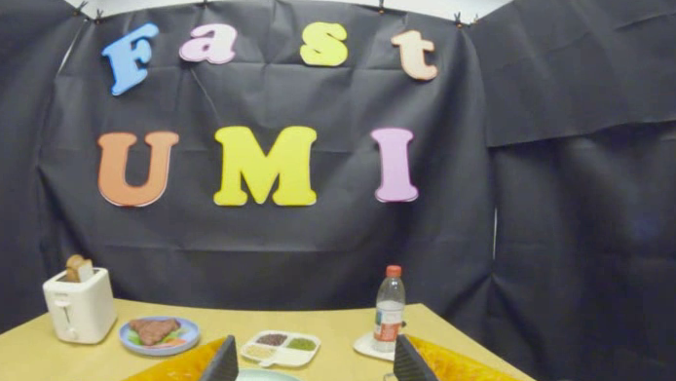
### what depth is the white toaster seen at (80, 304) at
45.7 cm

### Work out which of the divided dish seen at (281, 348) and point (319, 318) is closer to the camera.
The divided dish seen at (281, 348)

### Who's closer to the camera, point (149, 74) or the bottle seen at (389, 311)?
The bottle seen at (389, 311)

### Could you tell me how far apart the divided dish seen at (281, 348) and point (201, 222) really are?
57.9 cm

